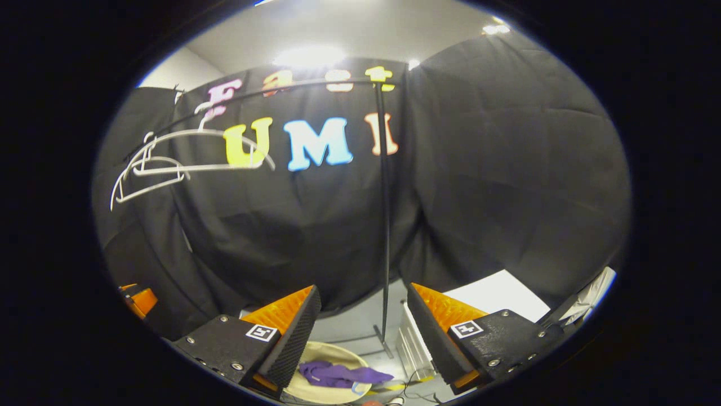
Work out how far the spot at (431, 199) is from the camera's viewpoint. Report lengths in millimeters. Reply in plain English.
The spot at (431, 199) lies at roughly 1048 mm from the camera.
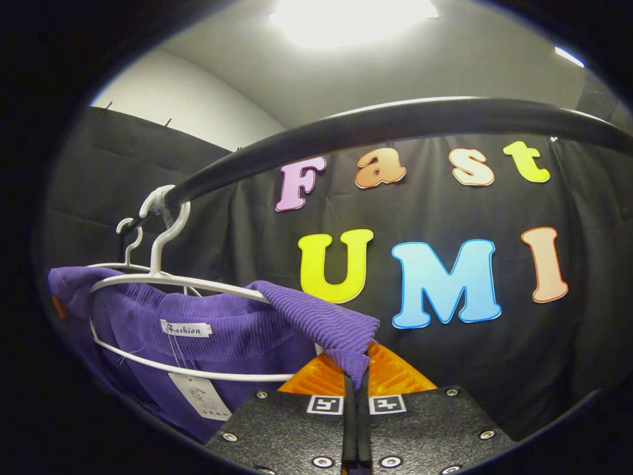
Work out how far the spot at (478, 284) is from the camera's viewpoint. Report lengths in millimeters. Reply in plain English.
The spot at (478, 284) lies at roughly 493 mm from the camera.
